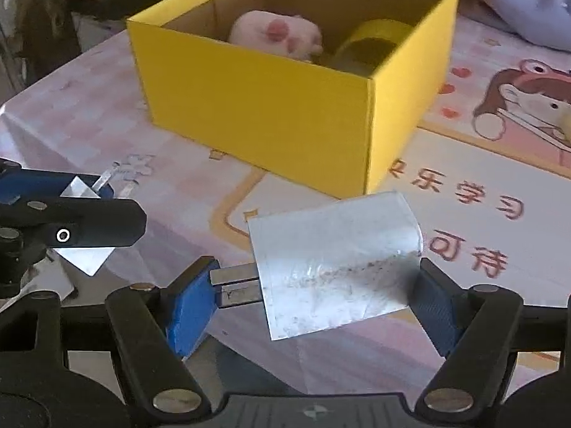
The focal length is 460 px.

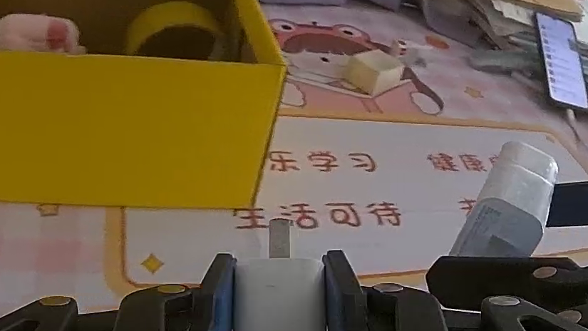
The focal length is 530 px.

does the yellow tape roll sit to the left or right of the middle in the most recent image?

left

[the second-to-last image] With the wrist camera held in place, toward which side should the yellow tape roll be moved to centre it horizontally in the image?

left

